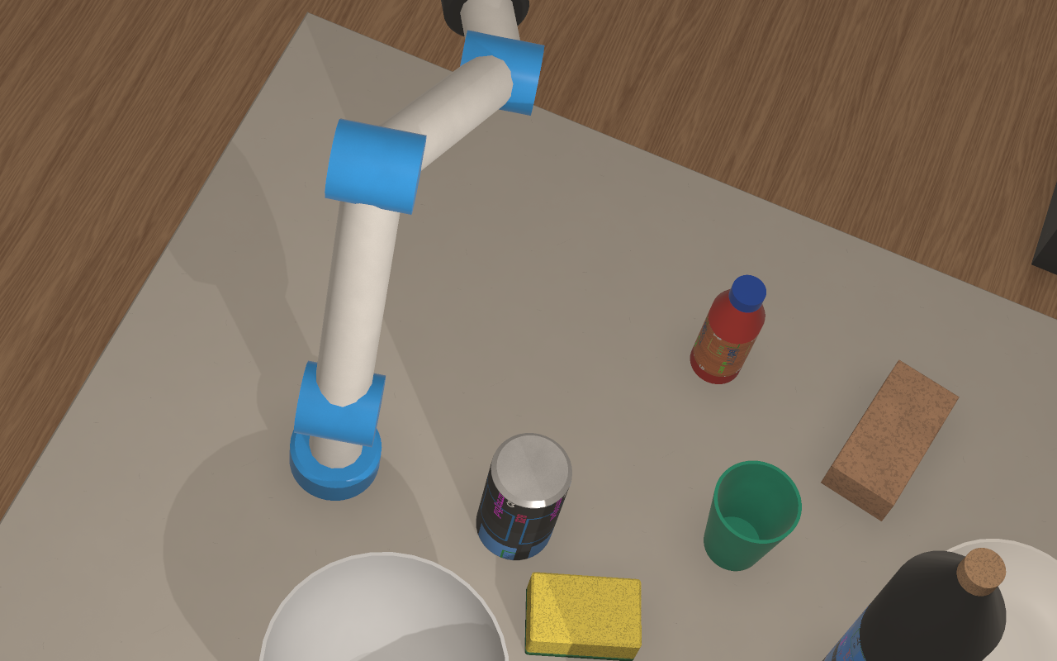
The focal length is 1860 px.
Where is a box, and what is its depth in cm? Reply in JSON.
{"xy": [890, 440], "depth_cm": 164.8}
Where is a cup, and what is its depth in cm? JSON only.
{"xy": [751, 513], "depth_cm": 161.8}
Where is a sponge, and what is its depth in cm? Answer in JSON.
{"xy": [583, 616], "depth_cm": 153.1}
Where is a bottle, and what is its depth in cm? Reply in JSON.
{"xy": [729, 330], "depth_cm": 161.4}
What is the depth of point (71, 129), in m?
2.56
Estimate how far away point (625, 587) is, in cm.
154.9
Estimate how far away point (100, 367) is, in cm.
162.2
